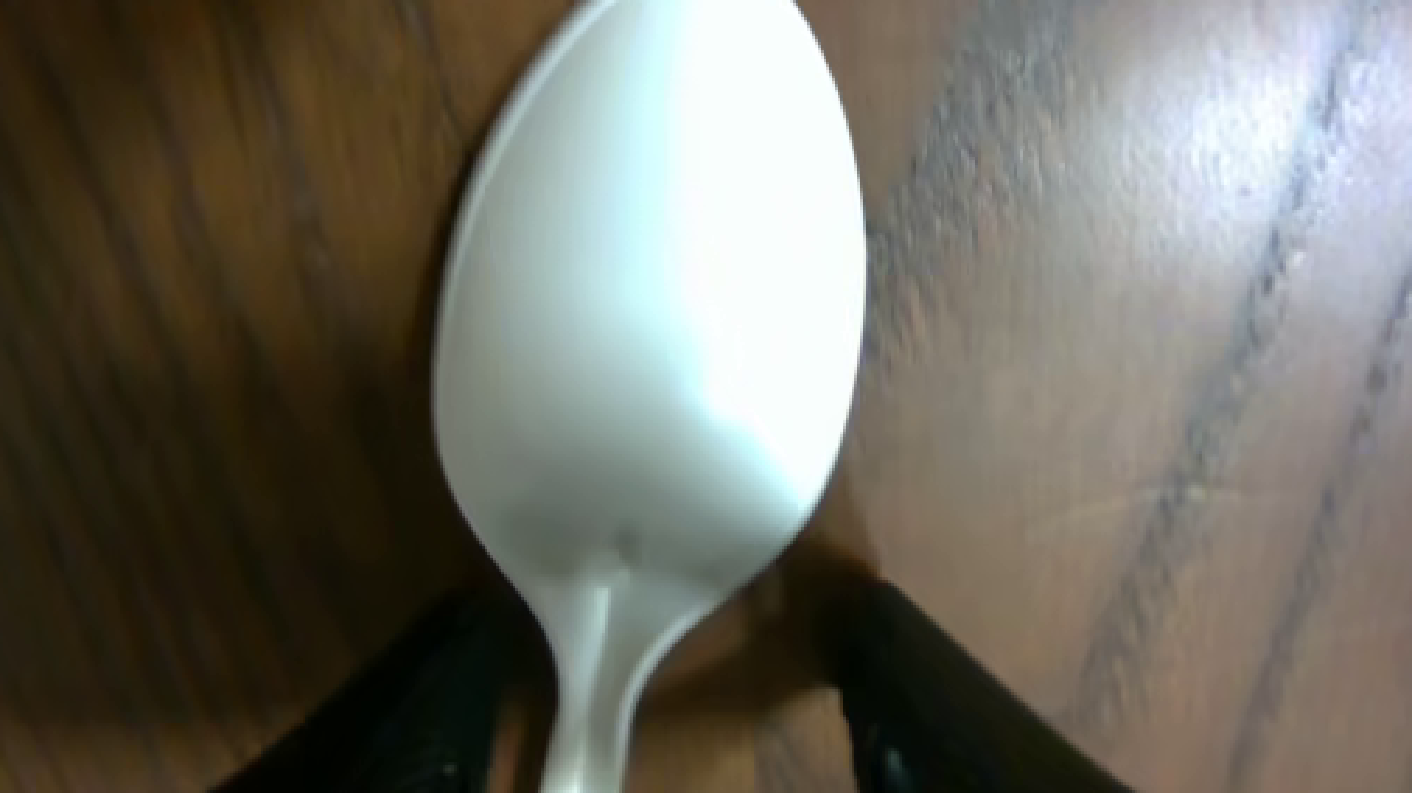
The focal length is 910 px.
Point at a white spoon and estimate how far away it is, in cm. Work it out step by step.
Pixel: (654, 264)
Edge pixels: (434, 370), (846, 411)
Size in pixels = √((846 − 434)² + (411 − 370)²) = 414 px
Real size ≈ 3.8 cm
Distance from the camera = focal length × real size ÷ size in pixels = 910 × 3.8 ÷ 414 = 8.4 cm
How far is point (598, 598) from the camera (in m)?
0.087
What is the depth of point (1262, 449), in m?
0.088
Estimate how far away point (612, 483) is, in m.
0.083
